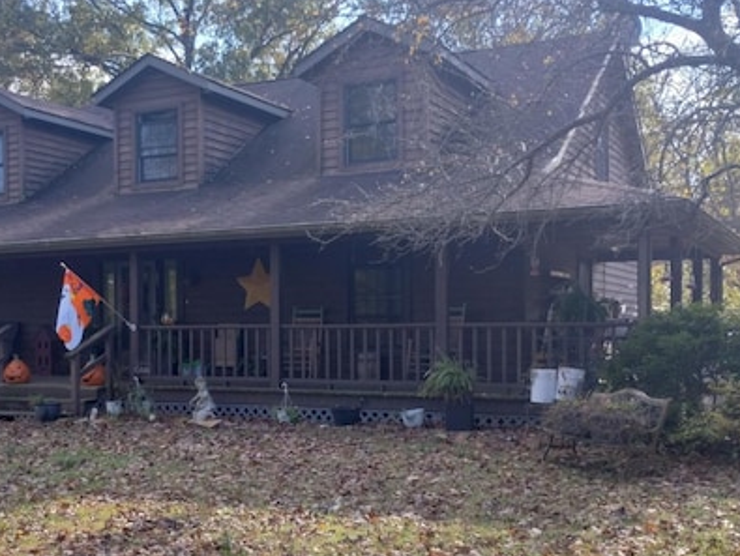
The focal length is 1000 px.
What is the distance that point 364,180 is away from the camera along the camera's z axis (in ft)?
54.0

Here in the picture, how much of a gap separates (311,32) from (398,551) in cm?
2503

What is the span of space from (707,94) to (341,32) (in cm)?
683

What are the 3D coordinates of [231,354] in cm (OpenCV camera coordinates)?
(-234, 129, 1665)

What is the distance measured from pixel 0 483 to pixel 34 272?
33.2 feet

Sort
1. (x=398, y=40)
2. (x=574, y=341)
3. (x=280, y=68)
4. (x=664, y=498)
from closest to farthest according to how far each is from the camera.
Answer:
(x=664, y=498)
(x=398, y=40)
(x=574, y=341)
(x=280, y=68)

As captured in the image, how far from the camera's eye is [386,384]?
48.0ft

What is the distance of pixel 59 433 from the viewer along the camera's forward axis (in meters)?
14.1

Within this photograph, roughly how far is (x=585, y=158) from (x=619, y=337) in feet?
8.72

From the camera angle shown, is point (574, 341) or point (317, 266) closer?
point (574, 341)

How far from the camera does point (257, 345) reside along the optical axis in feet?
51.3

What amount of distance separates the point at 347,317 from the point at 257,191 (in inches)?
106

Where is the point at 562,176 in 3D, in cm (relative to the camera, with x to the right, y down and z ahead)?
(249, -130, 1324)

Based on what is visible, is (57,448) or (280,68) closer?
(57,448)

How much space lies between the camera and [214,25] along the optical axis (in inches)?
1286

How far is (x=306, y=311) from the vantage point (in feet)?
55.9

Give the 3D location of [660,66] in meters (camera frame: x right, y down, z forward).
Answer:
(2.89, -2.11, 10.35)

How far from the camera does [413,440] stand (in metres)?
12.8

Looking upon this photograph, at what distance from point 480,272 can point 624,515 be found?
787cm

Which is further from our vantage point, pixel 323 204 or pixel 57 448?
pixel 323 204

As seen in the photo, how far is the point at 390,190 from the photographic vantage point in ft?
47.7

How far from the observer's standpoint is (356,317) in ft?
55.8

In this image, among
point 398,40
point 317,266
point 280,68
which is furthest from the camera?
point 280,68
